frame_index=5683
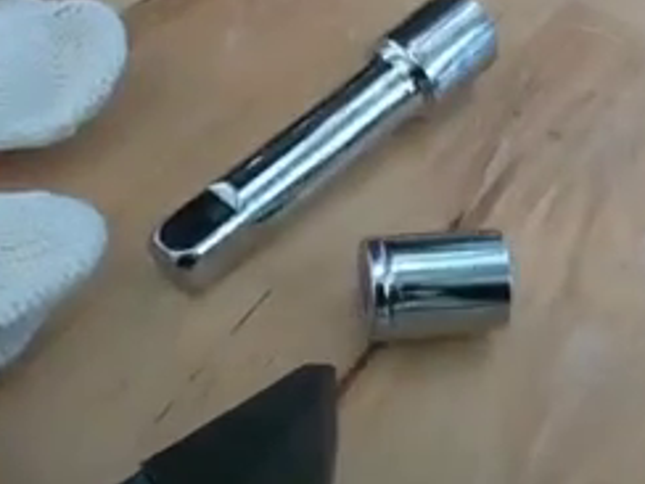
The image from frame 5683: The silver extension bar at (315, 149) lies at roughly one hundred thirty-nine millimetres from the camera.
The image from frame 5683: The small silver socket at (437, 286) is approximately fifteen millimetres in width.
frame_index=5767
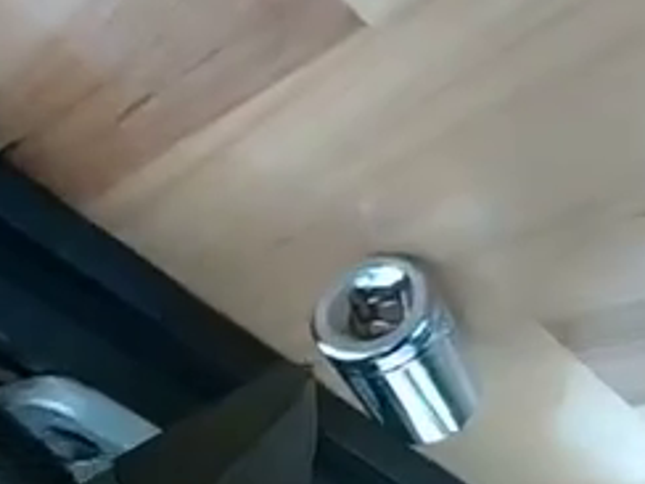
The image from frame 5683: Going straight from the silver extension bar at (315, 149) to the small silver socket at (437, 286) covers thirty-two millimetres.
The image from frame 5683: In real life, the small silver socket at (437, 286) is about twenty-two millimetres long.
